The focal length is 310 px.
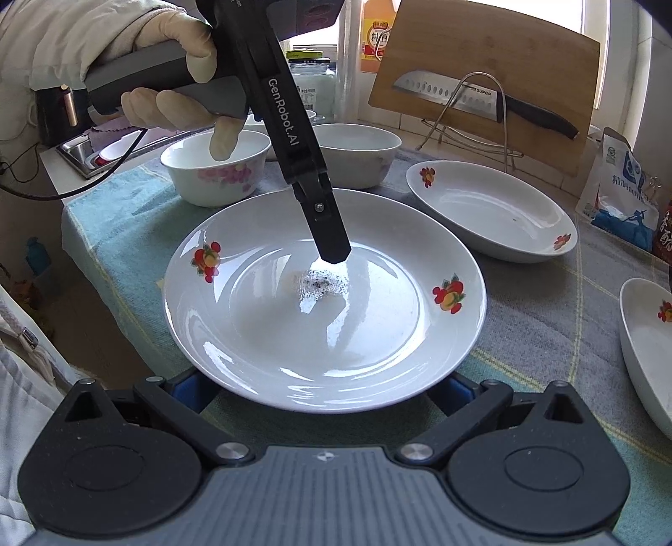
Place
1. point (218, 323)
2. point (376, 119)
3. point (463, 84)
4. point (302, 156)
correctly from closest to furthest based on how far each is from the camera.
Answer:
point (302, 156) → point (218, 323) → point (463, 84) → point (376, 119)

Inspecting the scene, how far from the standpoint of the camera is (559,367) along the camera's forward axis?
158mm

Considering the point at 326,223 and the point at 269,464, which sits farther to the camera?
the point at 326,223

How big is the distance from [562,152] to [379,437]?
17.33 inches

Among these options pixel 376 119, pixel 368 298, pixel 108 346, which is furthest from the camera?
pixel 108 346

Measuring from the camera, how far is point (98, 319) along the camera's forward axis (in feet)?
3.832

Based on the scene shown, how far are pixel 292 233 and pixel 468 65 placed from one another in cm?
41.9

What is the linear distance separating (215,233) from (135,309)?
83 mm

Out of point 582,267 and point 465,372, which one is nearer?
point 465,372

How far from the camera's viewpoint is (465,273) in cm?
16.0

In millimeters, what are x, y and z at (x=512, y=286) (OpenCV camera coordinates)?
(146, -1, 215)

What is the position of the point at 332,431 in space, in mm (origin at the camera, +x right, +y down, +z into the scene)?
(3, 67, 136)

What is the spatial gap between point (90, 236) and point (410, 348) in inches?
12.51

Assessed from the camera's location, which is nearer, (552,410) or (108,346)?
(552,410)

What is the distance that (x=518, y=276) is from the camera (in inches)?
8.80

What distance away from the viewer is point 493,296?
0.673ft

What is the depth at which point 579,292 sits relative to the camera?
211 mm

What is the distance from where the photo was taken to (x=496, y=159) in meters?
0.451

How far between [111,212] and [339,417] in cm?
32.8

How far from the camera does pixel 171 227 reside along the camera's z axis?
0.262 meters

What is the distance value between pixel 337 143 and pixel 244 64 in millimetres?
249

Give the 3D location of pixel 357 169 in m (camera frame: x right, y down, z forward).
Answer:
(0.031, -0.113, 0.284)

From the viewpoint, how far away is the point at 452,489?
44 millimetres
